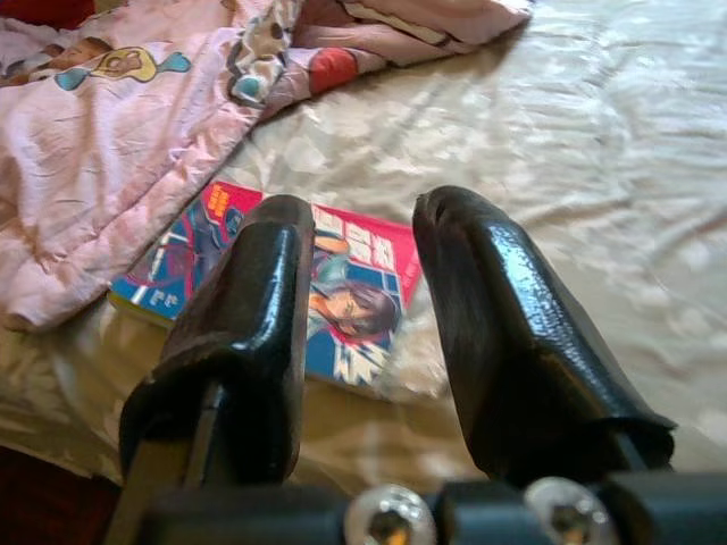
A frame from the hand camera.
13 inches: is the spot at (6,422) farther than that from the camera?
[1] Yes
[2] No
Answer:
[1]
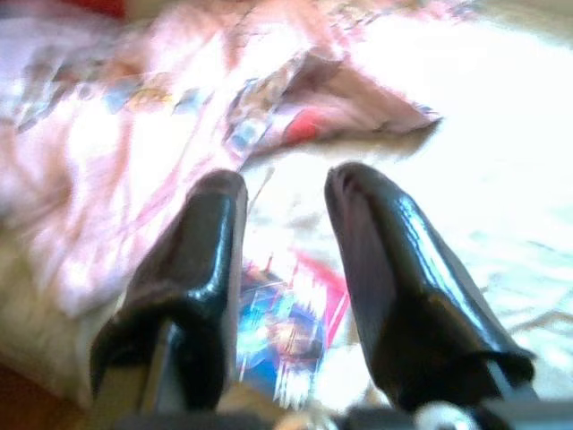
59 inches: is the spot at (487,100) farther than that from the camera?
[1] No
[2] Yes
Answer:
[1]
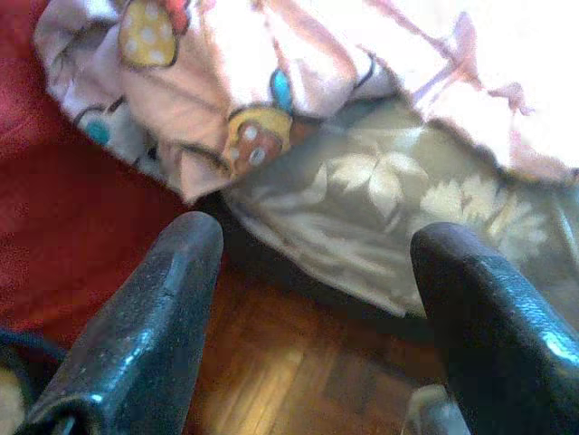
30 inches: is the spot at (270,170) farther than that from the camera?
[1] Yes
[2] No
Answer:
[2]
